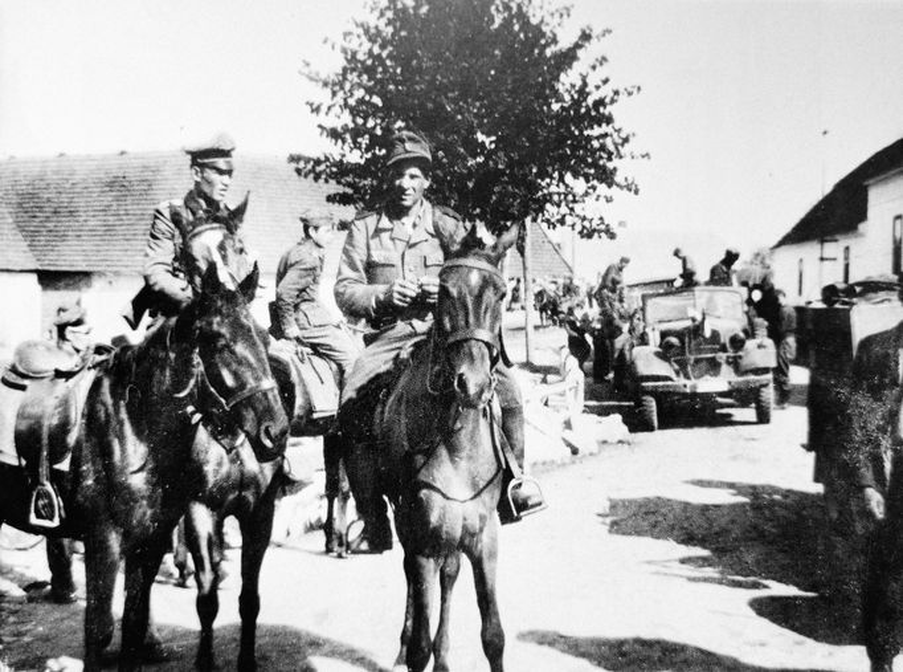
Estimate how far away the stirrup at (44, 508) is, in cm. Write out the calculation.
Edges: (46, 482), (46, 528)
Actual size ≈ 26.2 cm
Size in the image = 528 - 482 = 46 px
Focal length ≈ 700 px
Depth = focal length × actual size / size in the image = 700 × 26.2 / 46 = 398.7 cm
